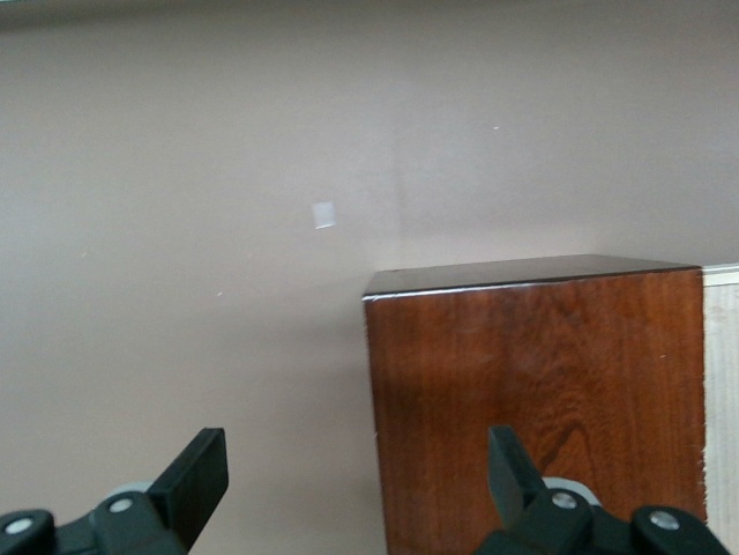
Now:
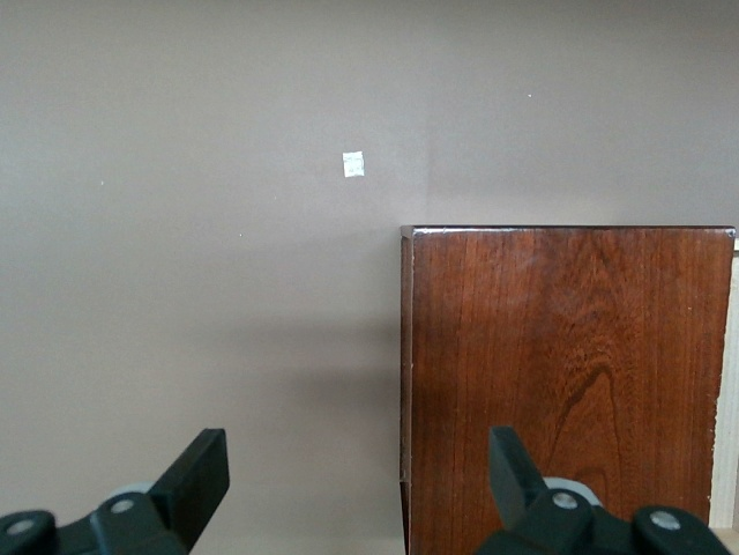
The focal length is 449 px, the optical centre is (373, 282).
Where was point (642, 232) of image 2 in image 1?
[603, 281]
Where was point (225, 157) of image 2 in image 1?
[198, 219]
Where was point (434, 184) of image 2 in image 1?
[407, 226]
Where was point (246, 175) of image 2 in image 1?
[220, 234]
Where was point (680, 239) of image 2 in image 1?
[645, 285]
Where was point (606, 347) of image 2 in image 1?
[577, 403]
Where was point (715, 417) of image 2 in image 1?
[704, 469]
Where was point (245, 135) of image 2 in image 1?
[215, 196]
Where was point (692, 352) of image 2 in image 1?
[670, 401]
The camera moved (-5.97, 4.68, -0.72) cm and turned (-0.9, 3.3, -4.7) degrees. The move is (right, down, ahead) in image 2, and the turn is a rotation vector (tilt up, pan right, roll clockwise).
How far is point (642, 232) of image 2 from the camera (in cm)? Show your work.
In image 1: (603, 281)
Lens distortion: small
Without the rotation = (603, 281) rotated by (0.9, -3.3, 4.7) degrees = (571, 291)
Shift in x = 571 - 642 = -71 px
Pixels from centre = 571 - 373 = 198 px
Depth = (focal length * move right - pixels from centre * move ahead) / shift = (449 * (-5.97) - 198 * (-0.72)) / (-71) = (-2680.53 - (-142.56)) / (-71) = -2537.97 / (-71) = 35.7 cm
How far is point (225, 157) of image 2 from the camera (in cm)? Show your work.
In image 1: (198, 219)
Lens distortion: small
Without the rotation = (198, 219) rotated by (0.9, -3.3, 4.7) degrees = (173, 195)
Shift in x = 173 - 225 = -52 px
Pixels from centre = 173 - 373 = -200 px
Depth = (focal length * move right - pixels from centre * move ahead) / shift = (449 * (-5.97) - (-200) * (-0.72)) / (-52) = (-2680.53 - 144) / (-52) = -2824.53 / (-52) = 54.3 cm
